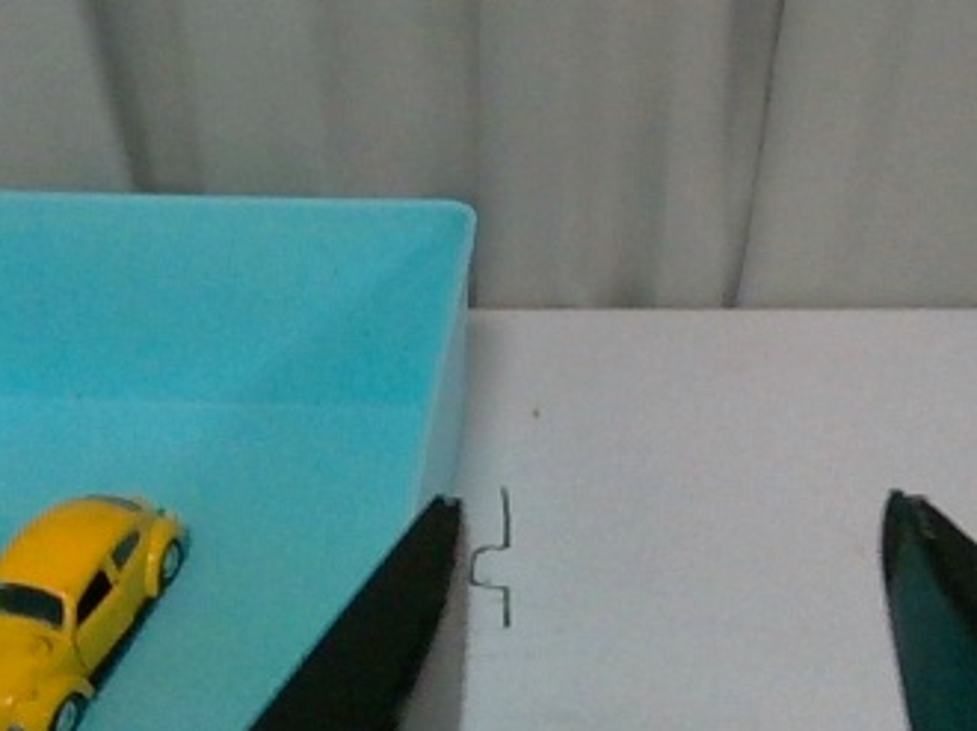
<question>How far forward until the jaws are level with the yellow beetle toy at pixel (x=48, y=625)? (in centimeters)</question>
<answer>Roughly 18.8 cm ahead of the tips.</answer>
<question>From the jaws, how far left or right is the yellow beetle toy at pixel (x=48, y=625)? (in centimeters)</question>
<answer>Roughly 16.8 cm left for the yellow beetle toy at pixel (x=48, y=625).</answer>
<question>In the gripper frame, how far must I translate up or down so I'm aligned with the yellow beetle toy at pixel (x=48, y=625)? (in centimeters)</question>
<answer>The up/down move of the end effector in its own frame that lines it up with the yellow beetle toy at pixel (x=48, y=625) is 21.9 cm down.</answer>
